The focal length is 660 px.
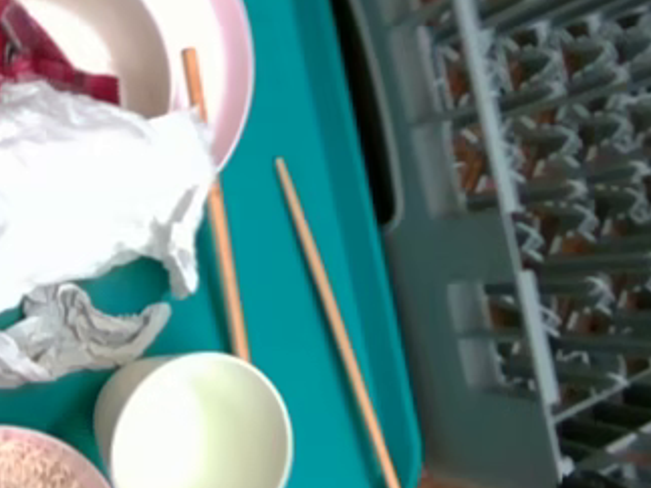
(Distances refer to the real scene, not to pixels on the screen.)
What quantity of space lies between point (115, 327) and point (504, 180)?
0.197m

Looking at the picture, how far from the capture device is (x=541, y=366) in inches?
12.89

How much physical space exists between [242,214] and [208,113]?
0.188 feet

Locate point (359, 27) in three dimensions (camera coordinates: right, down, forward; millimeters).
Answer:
(18, -121, 373)

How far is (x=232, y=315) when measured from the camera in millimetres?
331

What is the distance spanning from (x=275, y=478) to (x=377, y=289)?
148 millimetres

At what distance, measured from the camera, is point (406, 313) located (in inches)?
15.47

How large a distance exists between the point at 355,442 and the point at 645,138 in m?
0.319

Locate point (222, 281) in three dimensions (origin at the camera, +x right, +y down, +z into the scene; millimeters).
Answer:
(-53, 19, 329)

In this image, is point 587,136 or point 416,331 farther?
point 587,136

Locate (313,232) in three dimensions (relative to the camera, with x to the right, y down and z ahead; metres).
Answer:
(-0.008, -0.006, 0.382)

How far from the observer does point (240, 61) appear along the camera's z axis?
13.62 inches

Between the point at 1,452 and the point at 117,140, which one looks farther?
the point at 1,452

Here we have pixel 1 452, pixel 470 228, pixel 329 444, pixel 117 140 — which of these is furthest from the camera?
pixel 329 444

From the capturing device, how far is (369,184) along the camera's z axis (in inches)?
15.63

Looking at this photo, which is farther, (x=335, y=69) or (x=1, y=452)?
(x=335, y=69)

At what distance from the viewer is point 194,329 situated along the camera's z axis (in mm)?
339

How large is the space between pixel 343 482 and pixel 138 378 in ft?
0.573

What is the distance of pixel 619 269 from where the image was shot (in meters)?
0.410

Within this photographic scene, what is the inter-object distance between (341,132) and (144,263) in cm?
13.8

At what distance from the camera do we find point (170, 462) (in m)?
0.279

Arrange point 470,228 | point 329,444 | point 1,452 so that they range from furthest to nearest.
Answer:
point 329,444 → point 470,228 → point 1,452

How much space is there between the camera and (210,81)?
13.69 inches
